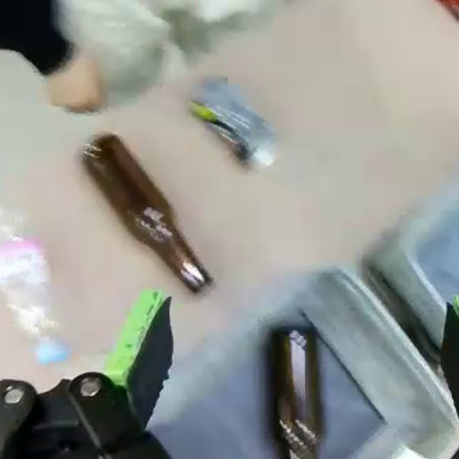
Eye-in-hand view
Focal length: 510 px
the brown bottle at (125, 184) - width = 1.9 in
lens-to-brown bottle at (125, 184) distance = 20.1 in
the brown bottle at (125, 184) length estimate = 7.7 in
